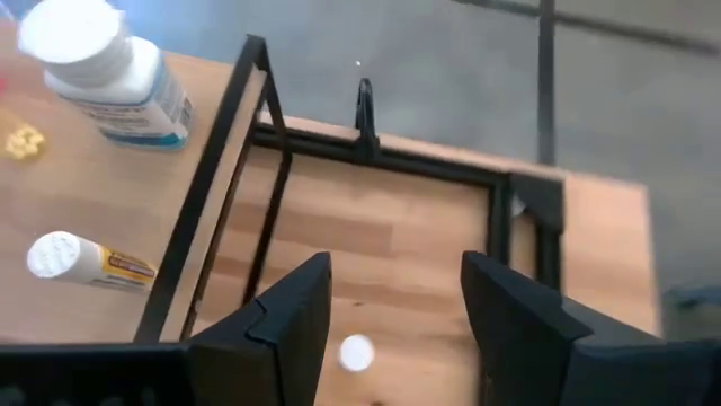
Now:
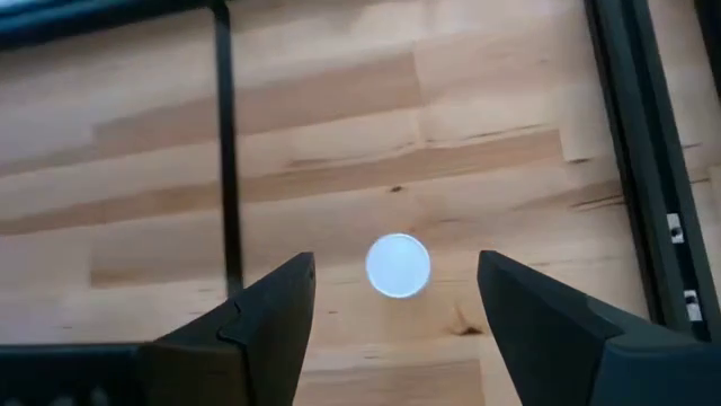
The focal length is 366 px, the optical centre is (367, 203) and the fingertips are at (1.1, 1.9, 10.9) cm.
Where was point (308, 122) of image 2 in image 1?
[316, 245]
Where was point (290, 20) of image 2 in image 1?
[325, 180]
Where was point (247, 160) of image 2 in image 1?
[273, 255]
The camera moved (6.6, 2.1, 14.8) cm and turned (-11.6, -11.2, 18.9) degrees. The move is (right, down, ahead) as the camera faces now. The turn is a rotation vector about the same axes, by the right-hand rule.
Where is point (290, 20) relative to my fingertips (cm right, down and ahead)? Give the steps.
Match in image 1: (325, 180)
Lens distortion: small
Corrected for the turn = (325, 180) rotated by (11.6, 11.2, -18.9) degrees = (378, 109)
Disparity in y = 109 − 20 = 89 px
Pixels from centre = 109 − 203 = -94 px
Depth = (focal length × move down − pixels from centre × move ahead) ÷ disparity = (366 × 2.1 − (-94) × 14.8) ÷ 89 = (768.6 − (-1391.2)) ÷ 89 = 2159.8 ÷ 89 = 24.3 cm
Right of the camera = (x − centre x) × depth ÷ focal length = (290 − 367) × 24.3 ÷ 366 = -5.1 cm
Down from the camera = (y − centre y) × depth ÷ focal length = (20 − 203) × 24.3 ÷ 366 = -12.2 cm
From the fingertips = (right, down, depth) − fingertips = (-5.1, -12.2, 24.3) − (1.1, 1.9, 10.9) = (-6.2, -14.1, 13.4) cm
Would closing now pinch that exact spot? no
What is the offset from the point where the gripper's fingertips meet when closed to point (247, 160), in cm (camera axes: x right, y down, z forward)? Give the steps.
Match in image 1: (273, 255)
Lens distortion: small
Corrected for the turn = (273, 255) rotated by (11.6, 11.2, -18.9) degrees = (355, 196)
Disparity in x = 355 − 247 = 108 px
Pixels from centre = 355 − 367 = -12 px
Depth = (focal length × move right − pixels from centre × move ahead) ÷ disparity = (366 × 6.6 − (-12) × 14.8) ÷ 108 = (2415.6 − (-177.6)) ÷ 108 = 2593.2 ÷ 108 = 24.0 cm
Right of the camera = (x − centre x) × depth ÷ focal length = (247 − 367) × 24.0 ÷ 366 = -7.9 cm
Down from the camera = (y − centre y) × depth ÷ focal length = (160 − 203) × 24.0 ÷ 366 = -2.8 cm
From the fingertips = (right, down, depth) − fingertips = (-7.9, -2.8, 24.0) − (1.1, 1.9, 10.9) = (-9.0, -4.7, 13.1) cm
Would closing now pinch that exact spot? no
